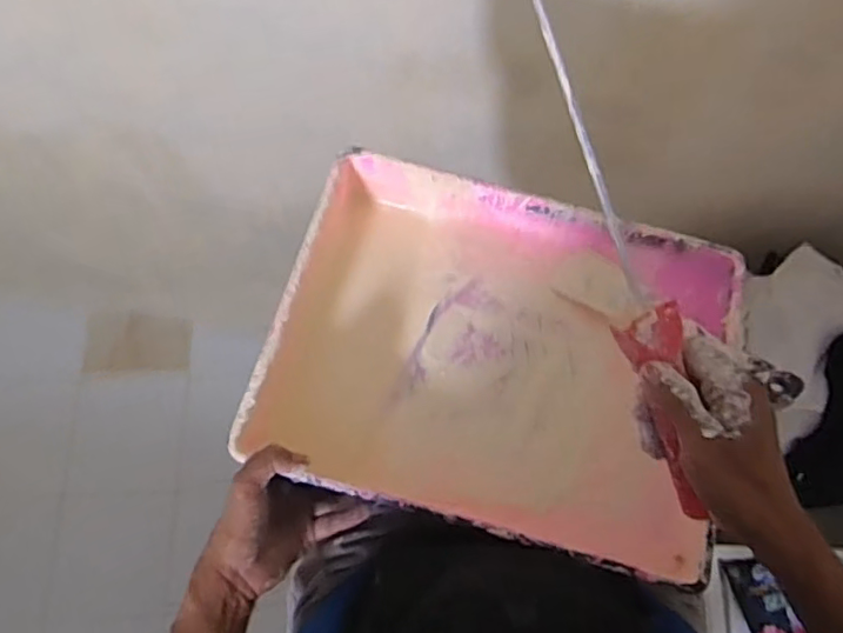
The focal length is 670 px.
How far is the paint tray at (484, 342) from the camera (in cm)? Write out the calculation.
Edges: (240, 402), (706, 534)
Actual size ≈ 40.0 cm
Apparent size = √((706 - 240)² + (534 - 402)²) = 484 px
Depth = focal length · actual size / apparent size = 670 · 40.0 / 484 = 55.4 cm
